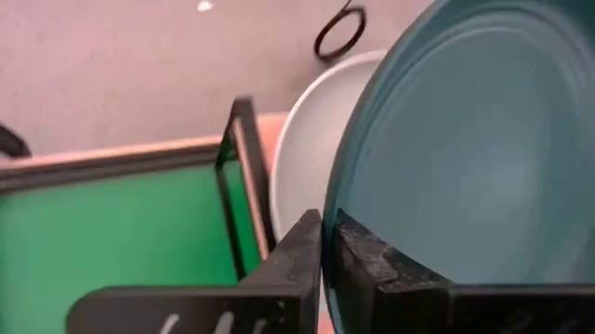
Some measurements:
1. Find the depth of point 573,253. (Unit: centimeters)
The depth is 18.2cm.
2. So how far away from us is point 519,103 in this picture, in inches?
It's about 5.6in away.
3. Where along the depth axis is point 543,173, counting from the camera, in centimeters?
The camera is 15.8cm from point 543,173.
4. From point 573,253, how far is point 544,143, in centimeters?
It's about 8.2cm.
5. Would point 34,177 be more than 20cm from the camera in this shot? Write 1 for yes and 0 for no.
1
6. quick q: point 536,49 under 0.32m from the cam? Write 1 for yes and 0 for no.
1
